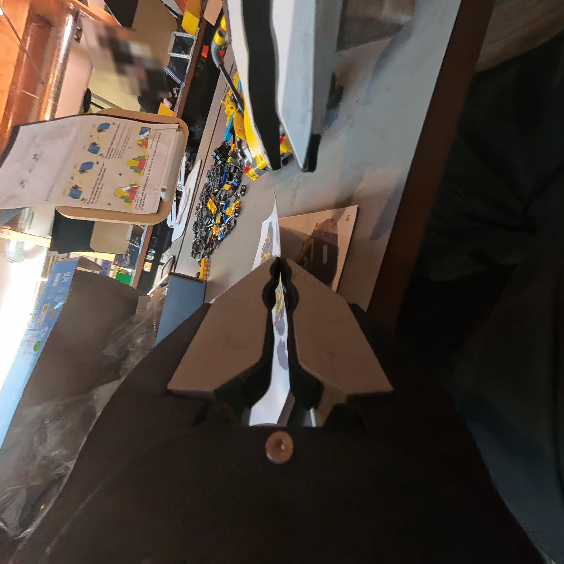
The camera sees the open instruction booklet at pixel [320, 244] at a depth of seventeen centimetres.
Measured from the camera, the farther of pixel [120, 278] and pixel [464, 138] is pixel [120, 278].
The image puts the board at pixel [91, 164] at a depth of fifty-five centimetres.
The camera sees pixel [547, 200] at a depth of seventeen centimetres.
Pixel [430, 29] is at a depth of fourteen centimetres.
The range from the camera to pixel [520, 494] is fifteen centimetres.
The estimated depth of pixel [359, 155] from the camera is sixteen centimetres.
